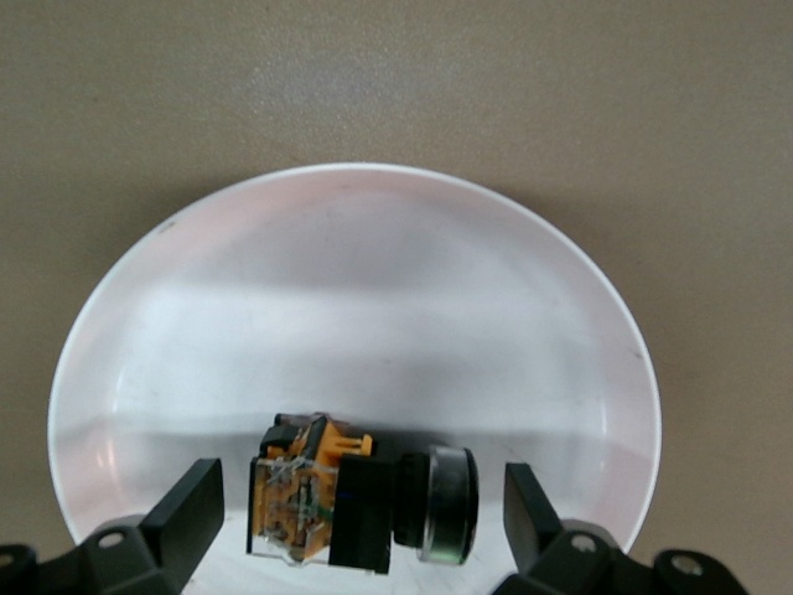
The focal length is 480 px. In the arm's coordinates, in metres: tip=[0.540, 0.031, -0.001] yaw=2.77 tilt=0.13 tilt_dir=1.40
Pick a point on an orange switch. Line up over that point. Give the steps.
Orange switch: pixel (315, 501)
Spot straight below the gripper: (368, 474)
Gap right in the image ~ -0.015 m
Gap up in the image ~ 0.007 m (as if seen from straight overhead; perspective puts the point's pixel below the landing spot)
Image right, in the arm's axes = (cos(yaw), sin(yaw)) = (cos(2.77), sin(2.77)) = (-0.932, 0.363)
Image up, in the arm's axes = (-sin(yaw), cos(yaw)) = (-0.363, -0.932)
Move = gap right * image right + gap up * image up = -0.015 * (-0.932, 0.363) + 0.007 * (-0.363, -0.932) = (0.011, -0.012) m
Target = tip + move = (0.540, 0.031) + (0.011, -0.012) = (0.551, 0.019) m
Distance to move = sqrt(0.011**2 + (-0.012)**2) = 0.016 m
Already lined up (within 0.02 m)? 0.016 < 0.02, so yes
